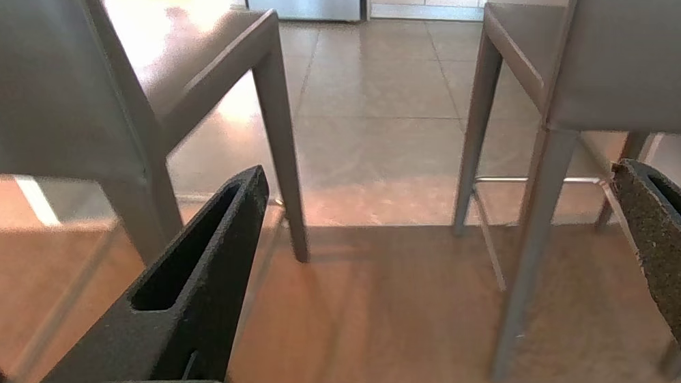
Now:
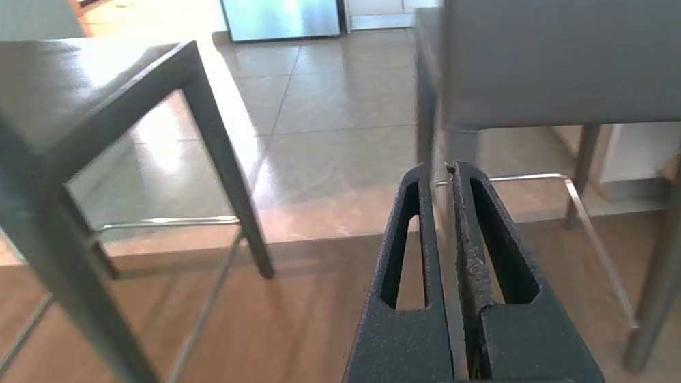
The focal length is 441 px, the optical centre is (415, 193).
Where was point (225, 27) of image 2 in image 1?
[243, 2]
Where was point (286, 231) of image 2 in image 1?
[318, 215]
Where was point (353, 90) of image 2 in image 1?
[376, 78]
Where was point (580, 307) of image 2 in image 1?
[614, 311]
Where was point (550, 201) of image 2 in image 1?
[579, 206]
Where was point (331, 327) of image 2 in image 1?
[369, 315]
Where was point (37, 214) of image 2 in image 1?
[153, 181]
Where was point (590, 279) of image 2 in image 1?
[622, 284]
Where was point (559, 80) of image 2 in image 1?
[671, 89]
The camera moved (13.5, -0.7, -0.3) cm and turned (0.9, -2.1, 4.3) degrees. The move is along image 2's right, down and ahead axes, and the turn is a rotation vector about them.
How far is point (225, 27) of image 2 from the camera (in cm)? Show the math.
Match in image 1: (243, 2)
Lens distortion: small
Corrected for the turn = (243, 2) rotated by (-0.9, 2.1, -4.3) degrees = (249, 25)
Disparity in x = 249 - 225 = 24 px
Pixels from centre = 249 - 415 = -166 px
Depth = (focal length * move right - pixels from centre * move ahead) / disparity = (441 * 13.5 - (-166) * (-0.3)) / 24 = (5953.5 - 49.8) / 24 = 5903.7 / 24 = 246.0 cm
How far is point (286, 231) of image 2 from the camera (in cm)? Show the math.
Match in image 1: (318, 215)
Lens distortion: small
Corrected for the turn = (318, 215) rotated by (-0.9, 2.1, -4.3) degrees = (337, 228)
Disparity in x = 337 - 286 = 51 px
Pixels from centre = 337 - 415 = -78 px
Depth = (focal length * move right - pixels from centre * move ahead) / disparity = (441 * 13.5 - (-78) * (-0.3)) / 51 = (5953.5 - 23.4) / 51 = 5930.1 / 51 = 116.3 cm
